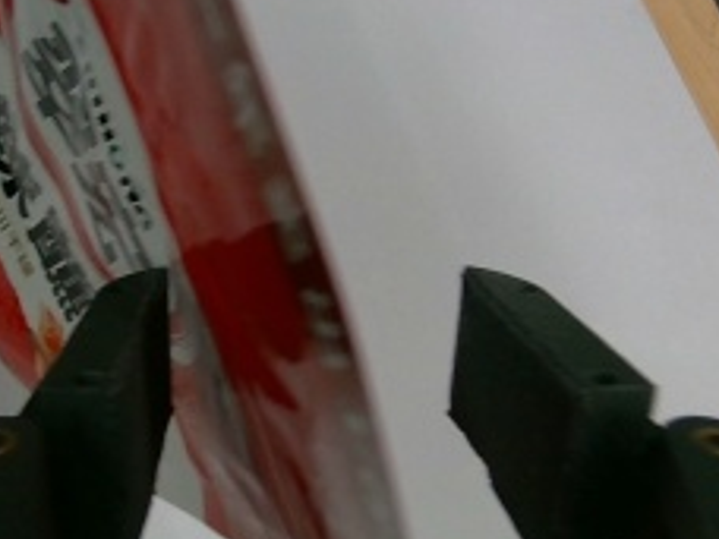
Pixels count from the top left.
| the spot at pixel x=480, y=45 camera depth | 370 mm |
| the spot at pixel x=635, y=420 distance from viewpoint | 75 mm |
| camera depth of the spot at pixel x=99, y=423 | 66 mm |
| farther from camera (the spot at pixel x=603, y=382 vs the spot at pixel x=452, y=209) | The spot at pixel x=452, y=209 |
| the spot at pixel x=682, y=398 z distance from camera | 345 mm |
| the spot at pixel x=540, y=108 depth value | 371 mm |
